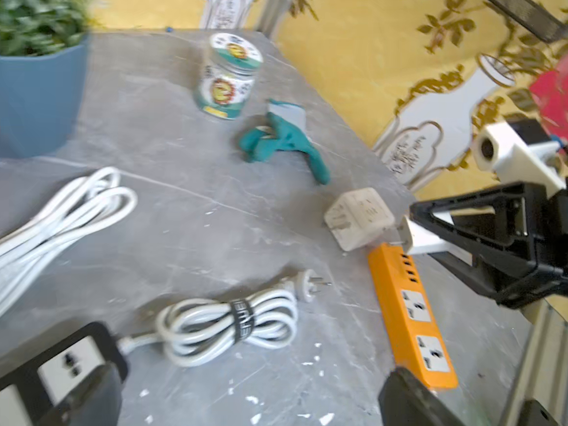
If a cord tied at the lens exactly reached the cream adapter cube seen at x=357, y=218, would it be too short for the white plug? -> No.
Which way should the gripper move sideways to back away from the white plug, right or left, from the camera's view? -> Left.
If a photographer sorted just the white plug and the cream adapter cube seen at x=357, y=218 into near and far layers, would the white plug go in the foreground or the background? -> The foreground.
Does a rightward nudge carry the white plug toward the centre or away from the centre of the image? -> Away from the centre.
